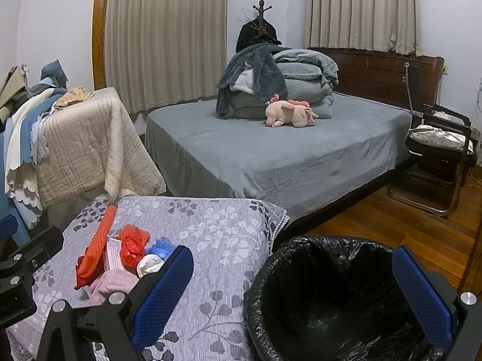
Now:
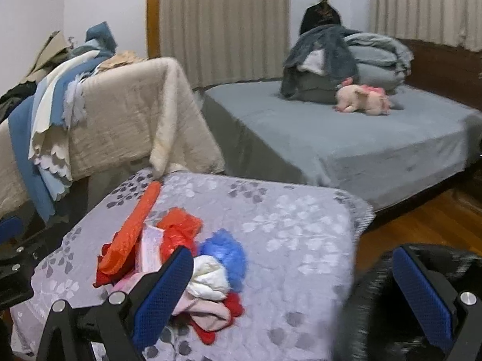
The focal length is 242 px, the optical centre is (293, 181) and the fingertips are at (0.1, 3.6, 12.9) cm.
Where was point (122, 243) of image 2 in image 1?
[93, 252]
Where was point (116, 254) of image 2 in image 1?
[90, 260]
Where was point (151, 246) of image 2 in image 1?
[114, 252]
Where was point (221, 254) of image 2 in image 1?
[163, 254]
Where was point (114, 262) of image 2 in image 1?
[88, 267]
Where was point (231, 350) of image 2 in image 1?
[175, 321]
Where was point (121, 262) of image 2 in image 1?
[93, 267]
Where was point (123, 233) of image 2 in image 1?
[93, 246]
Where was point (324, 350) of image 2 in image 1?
[238, 315]
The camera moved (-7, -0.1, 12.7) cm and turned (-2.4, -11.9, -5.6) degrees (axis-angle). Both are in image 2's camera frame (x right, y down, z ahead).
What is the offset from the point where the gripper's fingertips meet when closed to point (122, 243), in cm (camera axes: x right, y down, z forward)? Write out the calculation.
Same point in image 1: (93, 252)
Lens distortion: too large to triangulate
Estimated depth: about 22.8 cm
Right of the camera: about -20.4 cm
Down from the camera: about 7.3 cm
Offset = (right, down, depth) - fingertips = (-20.4, 7.3, 22.8) - (0.1, 3.6, 12.9) = (-20.5, 3.7, 9.9) cm
Would closing now pinch that exact spot? no
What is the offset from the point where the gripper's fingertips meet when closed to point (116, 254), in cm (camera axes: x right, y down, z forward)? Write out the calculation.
Same point in image 1: (90, 260)
Lens distortion: too large to triangulate
Estimated depth: about 21.8 cm
Right of the camera: about -20.9 cm
Down from the camera: about 8.5 cm
Offset = (right, down, depth) - fingertips = (-20.9, 8.5, 21.8) - (0.1, 3.6, 12.9) = (-21.0, 4.9, 8.9) cm
Would closing now pinch that exact spot? no
